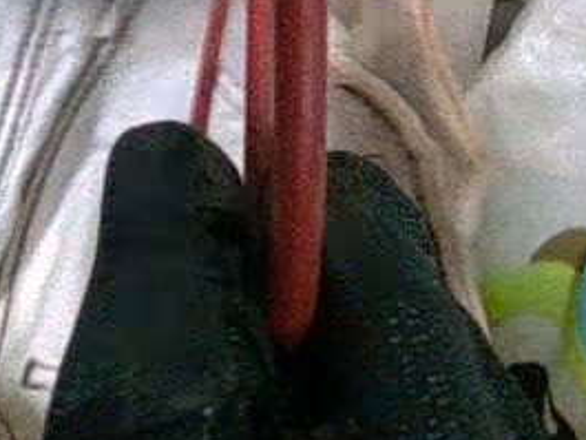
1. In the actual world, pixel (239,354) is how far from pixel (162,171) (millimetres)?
about 22 millimetres
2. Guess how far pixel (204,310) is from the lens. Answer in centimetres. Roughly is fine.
about 6 centimetres
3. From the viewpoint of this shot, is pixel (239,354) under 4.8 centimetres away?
nope
